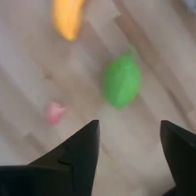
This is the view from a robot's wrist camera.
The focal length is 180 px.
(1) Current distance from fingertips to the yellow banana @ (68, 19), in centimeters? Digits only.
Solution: 17.0
